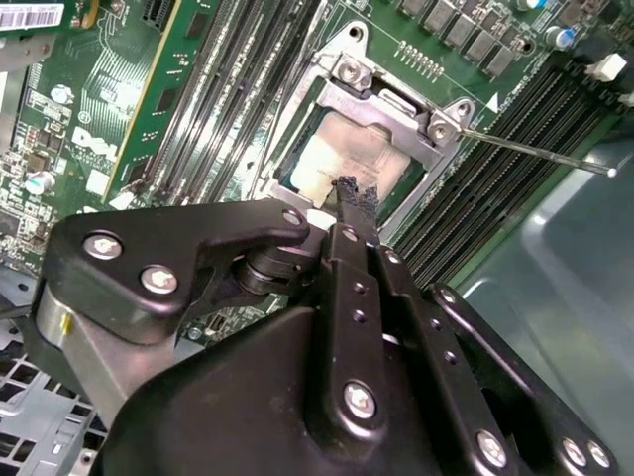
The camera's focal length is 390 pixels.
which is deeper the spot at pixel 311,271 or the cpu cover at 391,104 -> the cpu cover at 391,104
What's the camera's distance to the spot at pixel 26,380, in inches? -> roughly 9.1 inches
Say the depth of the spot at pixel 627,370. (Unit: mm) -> roughly 128 millimetres
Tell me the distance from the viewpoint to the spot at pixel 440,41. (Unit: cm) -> roughly 15.4 centimetres
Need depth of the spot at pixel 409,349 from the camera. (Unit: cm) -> roughly 8.9 centimetres
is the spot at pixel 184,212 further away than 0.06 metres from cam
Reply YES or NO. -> YES
